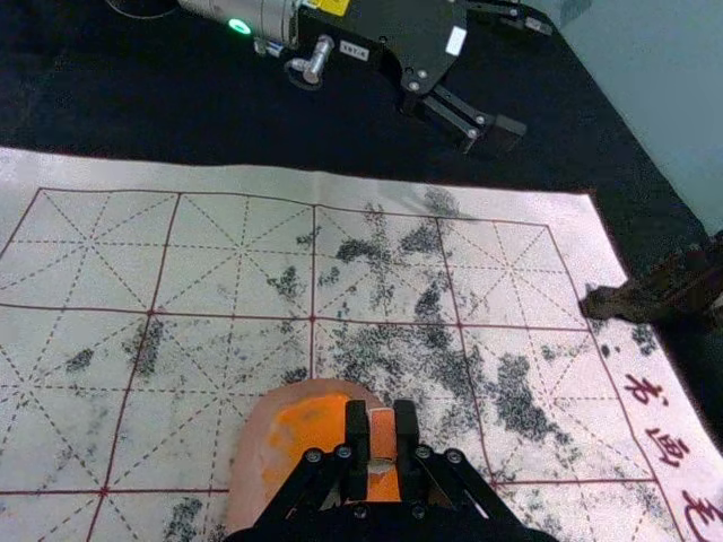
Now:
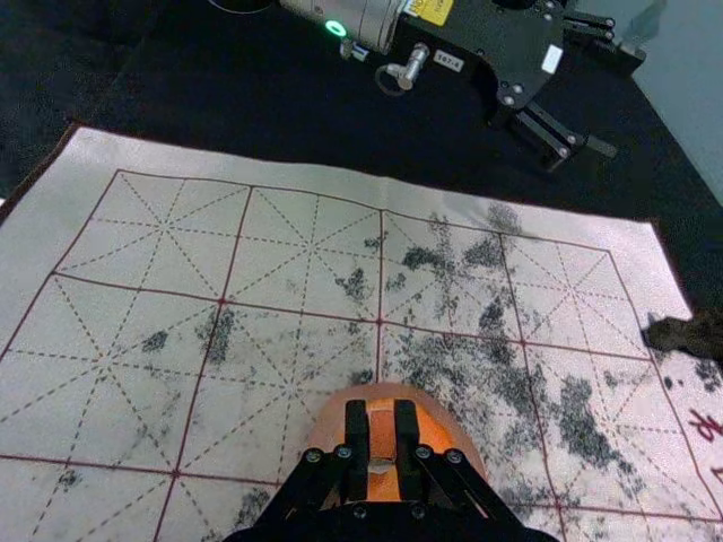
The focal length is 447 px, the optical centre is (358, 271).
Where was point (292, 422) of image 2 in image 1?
[223, 428]
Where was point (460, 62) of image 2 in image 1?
[365, 51]
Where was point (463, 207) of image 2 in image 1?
[399, 194]
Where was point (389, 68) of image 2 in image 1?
[293, 63]
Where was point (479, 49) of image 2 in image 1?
[381, 36]
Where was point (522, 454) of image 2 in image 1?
[459, 436]
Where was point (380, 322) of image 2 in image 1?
[313, 318]
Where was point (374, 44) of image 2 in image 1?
[279, 40]
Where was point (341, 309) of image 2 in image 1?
[274, 309]
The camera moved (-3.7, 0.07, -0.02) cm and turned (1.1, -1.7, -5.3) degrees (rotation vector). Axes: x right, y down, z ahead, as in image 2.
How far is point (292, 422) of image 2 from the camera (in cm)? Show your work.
Same point in image 1: (223, 428)
Lens distortion: small
Without the rotation = (223, 428) rotated by (-1.1, 1.7, 5.3) degrees = (222, 424)
Shift in x = 222 - 292 = -70 px
Pixels from centre = 222 - 358 = -136 px
Depth = (focal length * move right - pixels from centre * move ahead) / shift = (447 * (-3.7) - (-136) * (-0.02)) / (-70) = (-1653.9 - 2.72) / (-70) = -1656.62 / (-70) = 23.7 cm
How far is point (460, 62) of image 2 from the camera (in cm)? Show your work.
Same point in image 1: (365, 51)
Lens distortion: small
Without the rotation = (365, 51) rotated by (-1.1, 1.7, 5.3) degrees = (398, 63)
Shift in x = 398 - 460 = -62 px
Pixels from centre = 398 - 358 = 40 px
Depth = (focal length * move right - pixels from centre * move ahead) / shift = (447 * (-3.7) - 40 * (-0.02)) / (-62) = (-1653.9 - (-0.8)) / (-62) = -1653.1 / (-62) = 26.7 cm
